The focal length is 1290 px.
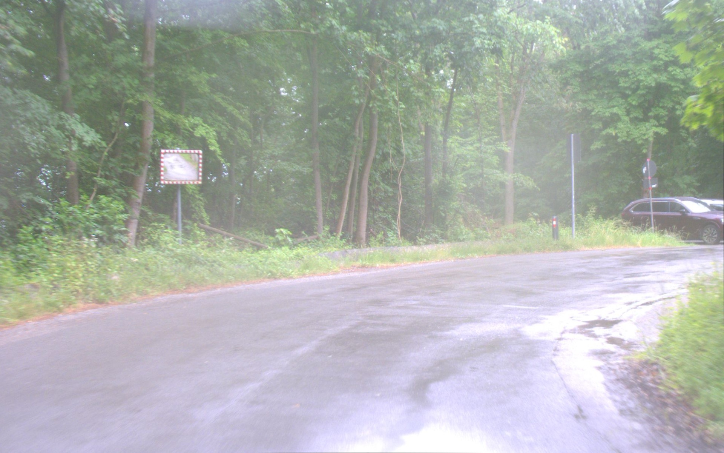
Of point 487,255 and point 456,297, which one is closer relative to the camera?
point 456,297

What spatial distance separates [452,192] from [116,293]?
26.0m

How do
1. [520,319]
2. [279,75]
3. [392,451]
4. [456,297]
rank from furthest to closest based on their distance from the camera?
[279,75] > [456,297] > [520,319] > [392,451]

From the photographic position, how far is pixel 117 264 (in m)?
19.9

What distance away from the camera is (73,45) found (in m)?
32.3

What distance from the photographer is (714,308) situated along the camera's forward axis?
11.6 meters

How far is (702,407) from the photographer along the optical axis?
30.9 feet

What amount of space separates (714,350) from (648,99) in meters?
50.8

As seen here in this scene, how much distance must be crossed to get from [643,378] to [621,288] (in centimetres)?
1289

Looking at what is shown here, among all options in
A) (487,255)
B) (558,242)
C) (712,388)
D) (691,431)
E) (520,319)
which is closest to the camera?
(691,431)

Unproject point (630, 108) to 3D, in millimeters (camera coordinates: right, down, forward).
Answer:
(12582, -5245, 60063)

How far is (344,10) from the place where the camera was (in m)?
38.7

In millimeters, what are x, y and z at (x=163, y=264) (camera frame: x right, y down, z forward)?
(-3174, 683, 20891)

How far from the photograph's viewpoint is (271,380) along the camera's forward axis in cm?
1121

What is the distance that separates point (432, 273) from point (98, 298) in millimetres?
9916

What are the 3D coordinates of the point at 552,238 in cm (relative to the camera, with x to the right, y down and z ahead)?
(553, 48, 3707)

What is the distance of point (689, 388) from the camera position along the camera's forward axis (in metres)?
10.1

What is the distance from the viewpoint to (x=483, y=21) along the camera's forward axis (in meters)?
36.7

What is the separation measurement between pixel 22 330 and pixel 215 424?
19.4 feet

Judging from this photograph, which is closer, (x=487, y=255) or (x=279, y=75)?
(x=487, y=255)

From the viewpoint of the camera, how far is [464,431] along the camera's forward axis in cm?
876

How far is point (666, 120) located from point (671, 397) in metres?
51.9

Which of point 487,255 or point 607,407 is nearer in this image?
point 607,407
